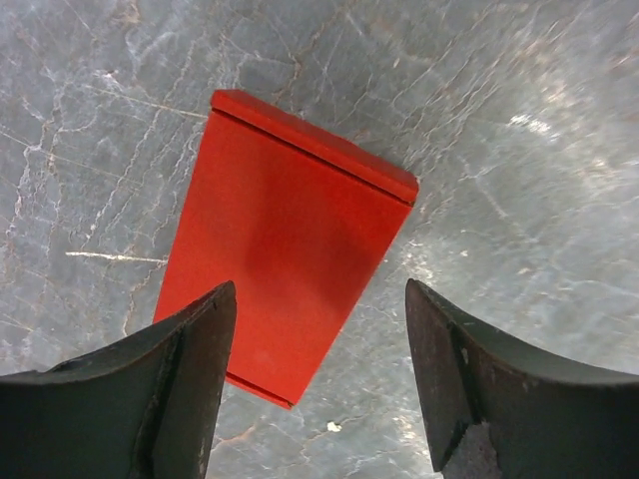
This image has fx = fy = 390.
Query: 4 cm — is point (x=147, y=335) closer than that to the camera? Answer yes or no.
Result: No.
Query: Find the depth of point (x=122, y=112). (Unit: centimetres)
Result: The depth is 17.2 cm.
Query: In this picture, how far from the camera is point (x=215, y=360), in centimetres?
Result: 11.9 cm from the camera.
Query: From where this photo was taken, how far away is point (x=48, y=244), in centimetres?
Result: Roughly 21.3 cm from the viewpoint.
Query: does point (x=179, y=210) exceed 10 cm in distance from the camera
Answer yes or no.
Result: Yes.
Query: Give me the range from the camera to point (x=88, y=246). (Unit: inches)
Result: Approximately 8.2 in.
